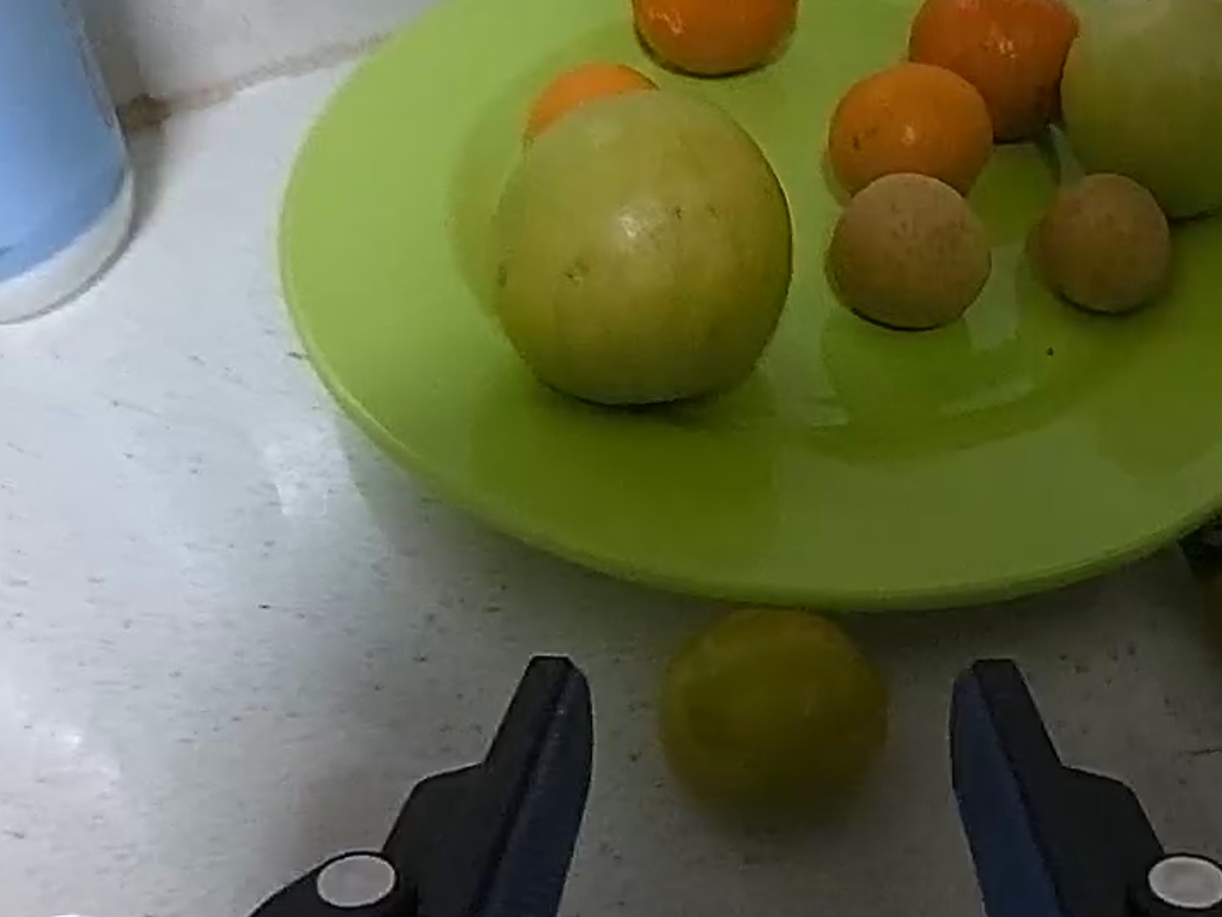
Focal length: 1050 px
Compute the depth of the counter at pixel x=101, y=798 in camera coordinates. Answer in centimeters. Depth: 13.0 cm.
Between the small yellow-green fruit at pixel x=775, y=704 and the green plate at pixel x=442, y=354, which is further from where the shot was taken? The green plate is the farther one.
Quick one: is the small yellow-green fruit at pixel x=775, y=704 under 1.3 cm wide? Nope.
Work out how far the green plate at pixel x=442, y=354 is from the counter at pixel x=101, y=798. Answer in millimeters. Somewhere around 92 mm.
